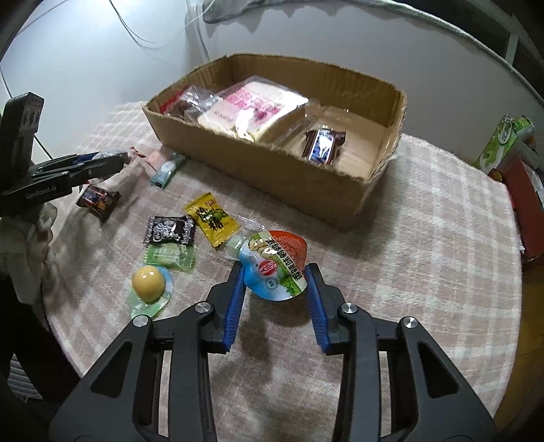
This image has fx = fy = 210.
Kindly provide the distance between the small dark candy bar at [323, 142] and the open cardboard box at [258, 170]. I need it in m. Answer in a sentence.
I'd say 0.066 m.

Kindly provide the distance between the printed foil lid at [272, 265] and the spot at pixel [258, 228]. I need it in m. Answer in a sentence.
I'd say 0.064 m.

Kindly provide the distance between the green sachet at [170, 257] and the large pink-printed packet at [252, 108]. I need it in m. Answer in a sentence.
I'd say 0.157 m.

Kindly provide the distance between the round table at [424, 255] and the black sachet at [168, 229]. I need it in m. Answer in a sentence.
I'd say 0.220 m.

Kindly provide the distance between the spot at pixel [216, 287] and the yellow sachet at [210, 219]. I need it in m. Answer in a sentence.
I'd say 0.084 m.

Kindly provide the distance between the spot at pixel [334, 166] and the spot at pixel [194, 271]. I need it in m. Answer in a sentence.
I'd say 0.153 m.

For this image, is the camera closer to the black sachet at [168, 229] or not, when compared with the printed foil lid at [272, 265]? (yes/no)
no

How distant is the spot at pixel [294, 111] from the spot at pixel [308, 269]? I need it in m. Tell me briefly.
0.162 m or so.

